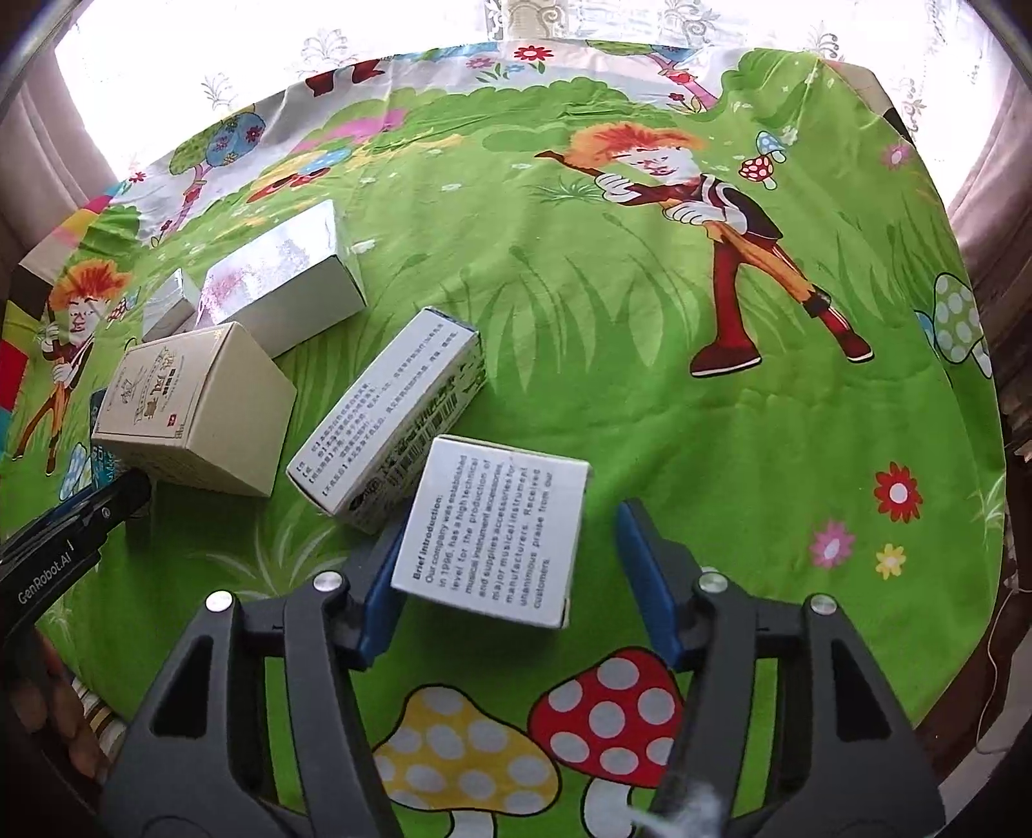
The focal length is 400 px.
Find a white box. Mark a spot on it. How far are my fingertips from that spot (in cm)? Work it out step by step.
Where the fingertips would meet: at (525, 509), depth ≈ 12.9 cm
White box: at (493, 531), depth ≈ 8.9 cm
Forward = object depth − fingertip depth = 8.9 − 12.9 = -4.0 cm
Right of the fingertips ≈ -0.8 cm
Down from the fingertips ≈ -0.6 cm
Distance = √(forward² + right² + down²) = √((-4.0)² + (-0.8)² + (-0.6)²) = 4.1 cm
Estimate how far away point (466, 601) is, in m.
0.080
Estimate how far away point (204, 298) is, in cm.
15.3
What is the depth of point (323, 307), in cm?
16.2
